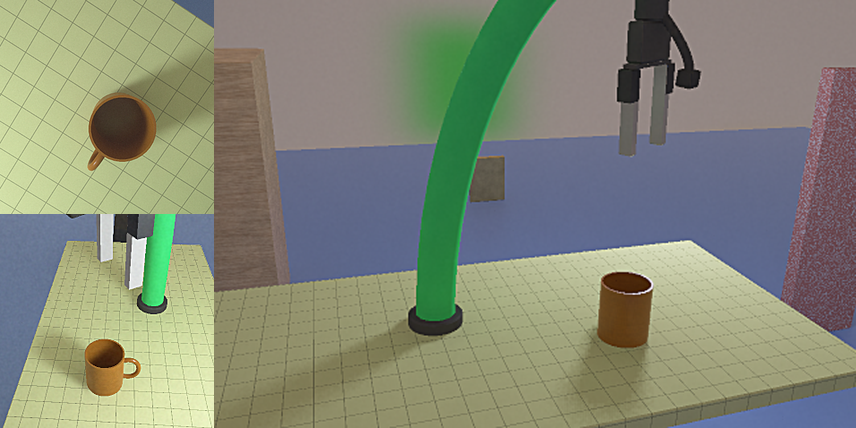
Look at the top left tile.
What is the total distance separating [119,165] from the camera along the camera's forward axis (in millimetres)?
412

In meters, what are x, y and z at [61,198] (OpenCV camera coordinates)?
(-0.075, 0.153, 0.416)

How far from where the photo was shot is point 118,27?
0.393 metres

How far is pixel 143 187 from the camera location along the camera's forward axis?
416mm

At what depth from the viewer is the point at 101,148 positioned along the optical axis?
1.072ft

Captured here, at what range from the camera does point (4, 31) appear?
0.391 metres

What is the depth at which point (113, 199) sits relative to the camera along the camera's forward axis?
41.7cm

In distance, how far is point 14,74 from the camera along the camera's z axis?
39.7cm

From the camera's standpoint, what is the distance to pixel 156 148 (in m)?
0.410

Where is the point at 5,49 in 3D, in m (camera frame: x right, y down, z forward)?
(-0.158, -0.090, 0.393)

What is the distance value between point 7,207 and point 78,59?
0.273 meters

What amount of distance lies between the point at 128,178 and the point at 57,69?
0.690 feet

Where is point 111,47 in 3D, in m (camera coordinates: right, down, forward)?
(0.007, -0.092, 0.395)

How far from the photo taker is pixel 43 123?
404 mm
